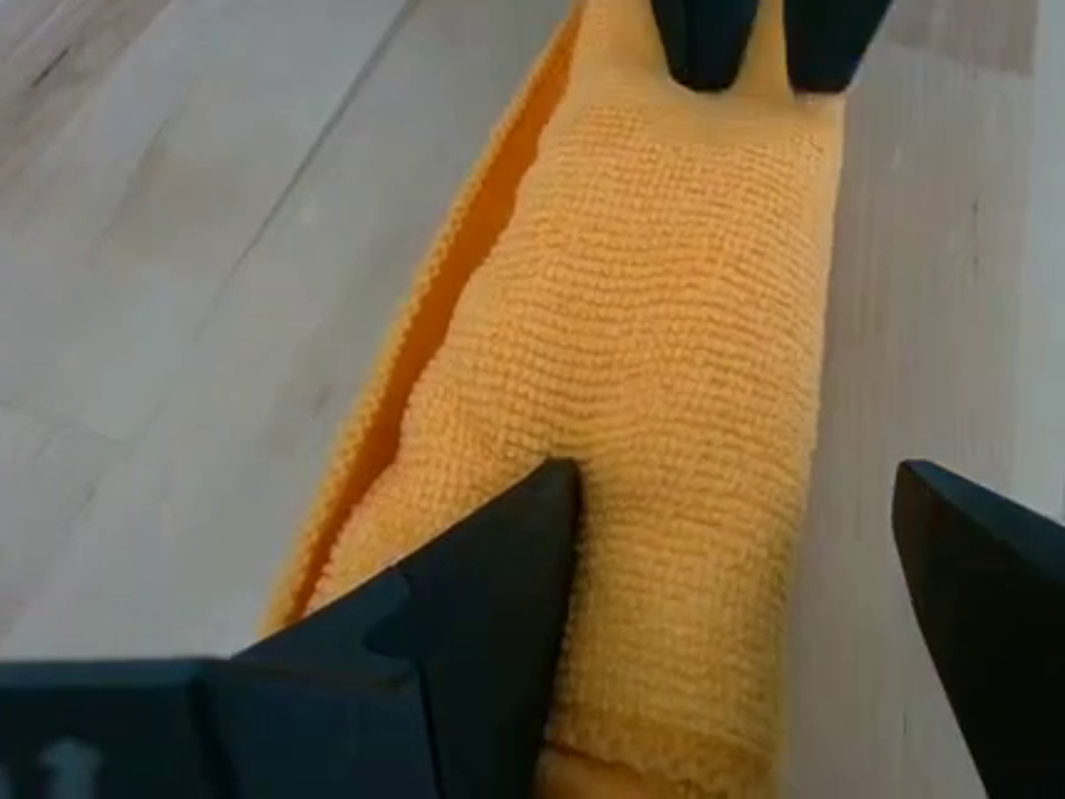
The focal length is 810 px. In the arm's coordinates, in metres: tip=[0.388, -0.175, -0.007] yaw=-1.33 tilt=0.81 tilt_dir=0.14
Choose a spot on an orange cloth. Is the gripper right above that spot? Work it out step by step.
Orange cloth: pixel (606, 341)
Where the gripper would land: (729, 500)
Error right in the image ≈ -0.017 m
Error up in the image ≈ 0.019 m
Image right, in the arm's axes = (cos(yaw), sin(yaw)) = (cos(-1.33), sin(-1.33)) = (0.238, -0.971)
Image up, in the arm's axes = (-sin(yaw), cos(yaw)) = (0.971, 0.238)
Move = error right × image right + error up × image up = -0.017 × (0.238, -0.971) + 0.019 × (0.971, 0.238) = (0.014, 0.021) m
Goal = tip + move = (0.388, -0.175) + (0.014, 0.021) = (0.402, -0.154) m
Distance to move = √(0.014² + 0.021²) = 0.025 m
Lined up (within 0.02 m)? 0.025 ≥ 0.02, so no
